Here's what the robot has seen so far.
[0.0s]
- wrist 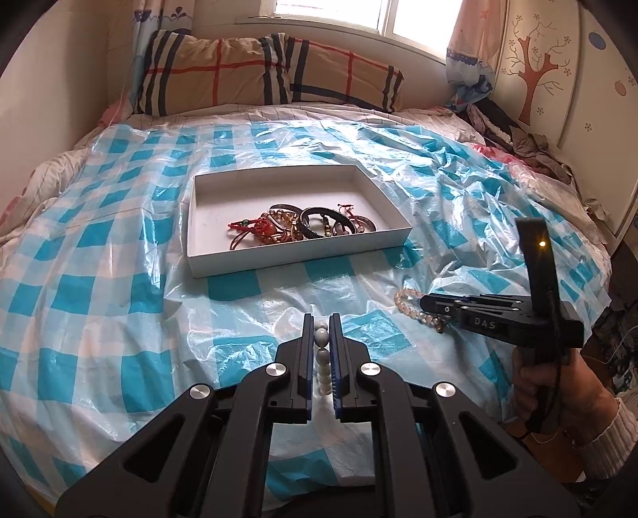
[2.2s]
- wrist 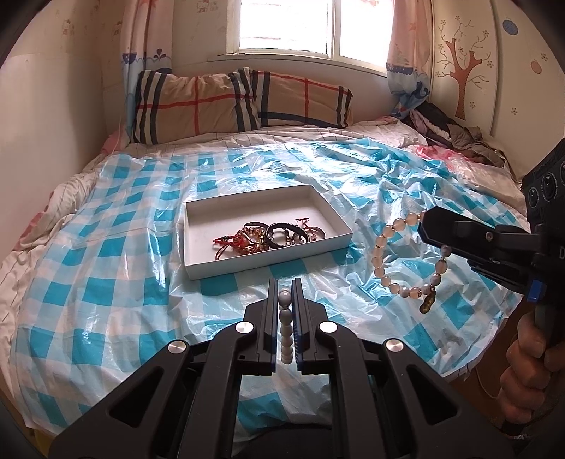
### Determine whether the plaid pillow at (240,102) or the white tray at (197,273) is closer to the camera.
the white tray

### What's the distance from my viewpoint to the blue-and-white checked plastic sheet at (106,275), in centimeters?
28.1 centimetres

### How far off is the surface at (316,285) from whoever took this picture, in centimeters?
32.0 centimetres

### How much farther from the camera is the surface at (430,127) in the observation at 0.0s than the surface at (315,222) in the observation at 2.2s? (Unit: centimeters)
44.5 centimetres

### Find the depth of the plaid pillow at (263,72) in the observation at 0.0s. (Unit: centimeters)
73.8 centimetres

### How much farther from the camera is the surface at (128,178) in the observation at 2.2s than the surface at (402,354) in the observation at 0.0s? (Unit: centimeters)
40.4 centimetres

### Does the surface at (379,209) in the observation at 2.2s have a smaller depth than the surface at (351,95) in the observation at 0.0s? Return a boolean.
true

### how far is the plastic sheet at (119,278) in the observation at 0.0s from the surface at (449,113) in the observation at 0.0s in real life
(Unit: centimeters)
153.0 centimetres

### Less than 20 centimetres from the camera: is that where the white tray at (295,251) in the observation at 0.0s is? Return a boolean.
false

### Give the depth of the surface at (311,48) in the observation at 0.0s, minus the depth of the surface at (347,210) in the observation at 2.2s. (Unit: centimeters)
31.8 centimetres

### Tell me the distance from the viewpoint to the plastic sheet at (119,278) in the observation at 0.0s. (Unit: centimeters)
22.4 centimetres

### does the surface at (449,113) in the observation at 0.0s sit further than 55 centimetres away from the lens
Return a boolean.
true

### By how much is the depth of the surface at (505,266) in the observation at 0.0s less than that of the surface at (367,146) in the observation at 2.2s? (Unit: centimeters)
50.7 centimetres

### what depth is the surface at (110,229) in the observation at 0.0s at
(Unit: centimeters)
26.1 centimetres

